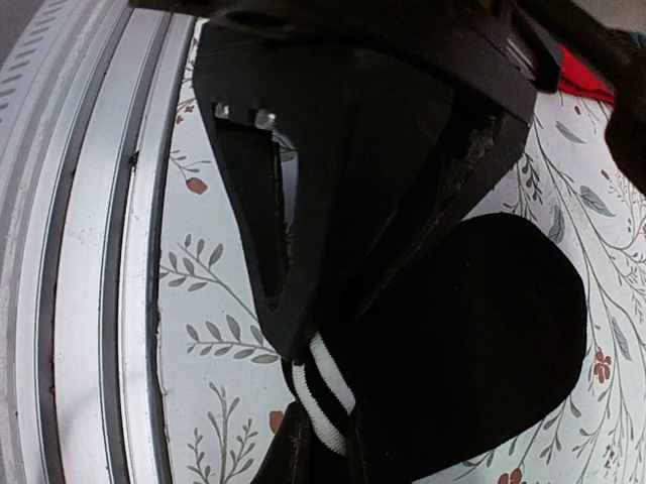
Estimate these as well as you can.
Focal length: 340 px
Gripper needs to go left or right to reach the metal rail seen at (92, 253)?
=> Left
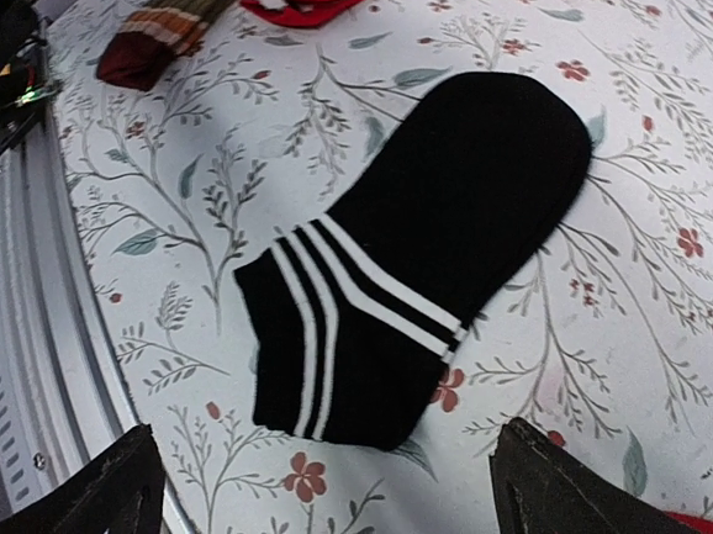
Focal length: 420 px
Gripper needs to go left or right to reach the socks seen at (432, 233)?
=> Right
